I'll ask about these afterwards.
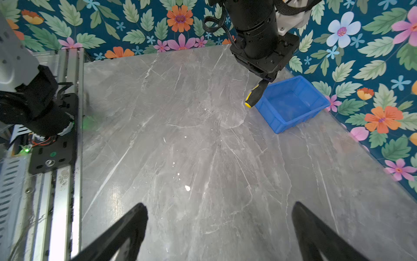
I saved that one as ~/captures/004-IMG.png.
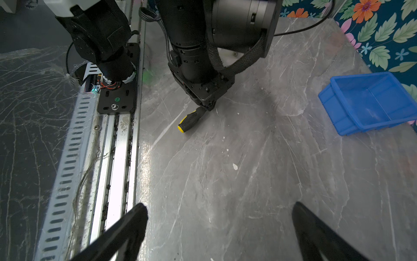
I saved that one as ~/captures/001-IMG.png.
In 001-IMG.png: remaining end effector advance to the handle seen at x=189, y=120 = 22 centimetres
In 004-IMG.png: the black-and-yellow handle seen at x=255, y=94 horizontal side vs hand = right
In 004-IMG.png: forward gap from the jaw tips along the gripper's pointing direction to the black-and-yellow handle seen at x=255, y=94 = 22 centimetres
